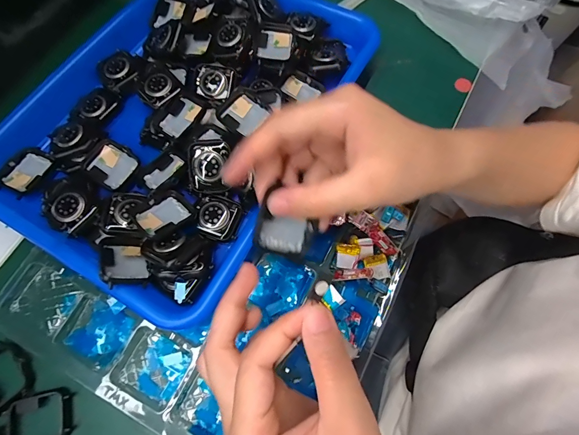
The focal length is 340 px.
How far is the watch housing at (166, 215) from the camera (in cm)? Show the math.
Edge pixels: (136, 225), (188, 203)
Physical span ~ 4.5 cm
Span in the image = sqrt((188 - 136)**2 + (225 - 203)**2) = 56 px
Distance from the camera = focal length * physical span / span in the image = 340 * 4.5 / 56 = 27.3 cm
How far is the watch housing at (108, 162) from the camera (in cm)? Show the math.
Edge pixels: (126, 147), (96, 182)
Physical span ~ 3.9 cm
Span in the image = sqrt((126 - 96)**2 + (182 - 147)**2) = 46 px
Distance from the camera = focal length * physical span / span in the image = 340 * 3.9 / 46 = 28.8 cm
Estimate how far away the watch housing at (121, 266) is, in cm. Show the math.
Edge pixels: (100, 274), (150, 274)
Physical span ~ 3.8 cm
Span in the image = 150 - 100 = 50 px
Distance from the camera = focal length * physical span / span in the image = 340 * 3.8 / 50 = 25.8 cm
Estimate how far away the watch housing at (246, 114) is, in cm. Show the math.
Edge pixels: (256, 94), (225, 127)
Physical span ~ 3.9 cm
Span in the image = sqrt((256 - 225)**2 + (127 - 94)**2) = 45 px
Distance from the camera = focal length * physical span / span in the image = 340 * 3.9 / 45 = 29.5 cm
